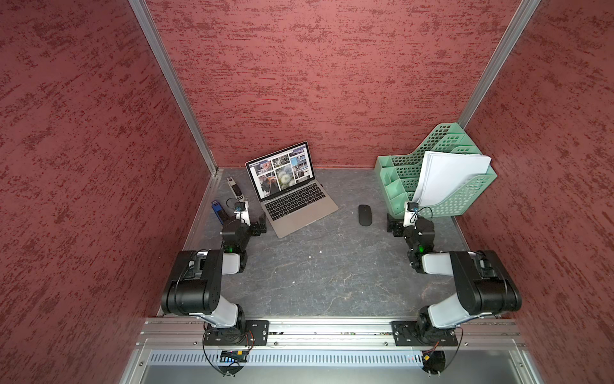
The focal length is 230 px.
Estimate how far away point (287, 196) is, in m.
1.11
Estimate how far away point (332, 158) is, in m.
1.22
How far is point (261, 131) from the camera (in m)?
1.09
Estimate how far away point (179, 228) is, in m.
0.97
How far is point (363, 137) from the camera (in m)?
1.12
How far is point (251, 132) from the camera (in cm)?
109.1
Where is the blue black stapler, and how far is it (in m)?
(219, 211), 1.016 m
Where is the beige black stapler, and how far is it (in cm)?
(237, 193), 106.4 cm
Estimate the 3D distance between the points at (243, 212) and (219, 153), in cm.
53.3
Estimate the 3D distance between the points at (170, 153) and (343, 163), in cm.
79.3
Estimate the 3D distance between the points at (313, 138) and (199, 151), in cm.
56.8
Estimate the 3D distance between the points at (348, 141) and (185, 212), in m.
0.81
